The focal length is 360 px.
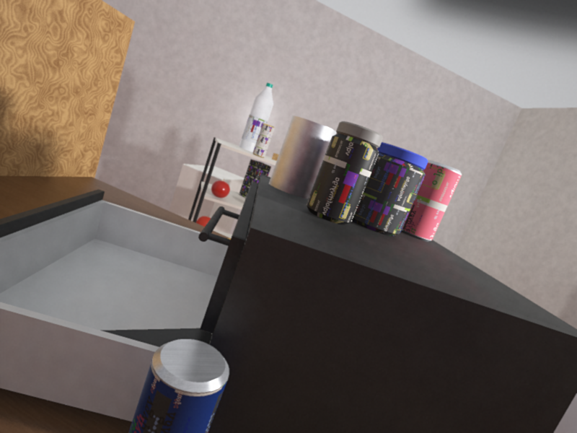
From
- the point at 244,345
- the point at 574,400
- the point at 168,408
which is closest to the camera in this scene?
the point at 168,408

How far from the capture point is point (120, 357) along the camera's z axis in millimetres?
310

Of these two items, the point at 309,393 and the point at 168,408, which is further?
the point at 309,393

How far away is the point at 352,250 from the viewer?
1.049 ft

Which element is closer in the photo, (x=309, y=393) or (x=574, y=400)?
(x=309, y=393)

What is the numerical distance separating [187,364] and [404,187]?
345mm

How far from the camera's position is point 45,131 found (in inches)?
35.00

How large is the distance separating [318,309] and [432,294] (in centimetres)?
9.3

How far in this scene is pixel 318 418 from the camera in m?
0.309

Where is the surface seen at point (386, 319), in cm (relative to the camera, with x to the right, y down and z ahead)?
(8.0, 8.4, 29.2)

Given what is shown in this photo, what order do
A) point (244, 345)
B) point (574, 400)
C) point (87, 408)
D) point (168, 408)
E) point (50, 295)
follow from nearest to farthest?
point (168, 408) < point (244, 345) < point (87, 408) < point (50, 295) < point (574, 400)

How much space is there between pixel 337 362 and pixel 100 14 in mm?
1017

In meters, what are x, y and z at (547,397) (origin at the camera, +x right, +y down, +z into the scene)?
(0.229, 0.160, 0.317)

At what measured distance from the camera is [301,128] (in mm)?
533

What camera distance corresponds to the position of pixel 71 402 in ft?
1.039

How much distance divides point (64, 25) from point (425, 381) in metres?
1.011

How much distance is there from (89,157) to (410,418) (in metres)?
1.069

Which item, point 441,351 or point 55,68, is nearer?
point 441,351

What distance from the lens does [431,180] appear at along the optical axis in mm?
557

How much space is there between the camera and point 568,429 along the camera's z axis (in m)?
2.020

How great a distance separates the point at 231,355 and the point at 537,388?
10.55 inches

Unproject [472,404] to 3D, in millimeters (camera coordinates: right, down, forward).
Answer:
(161, 165, 314)

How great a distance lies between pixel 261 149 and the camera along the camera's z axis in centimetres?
146.8
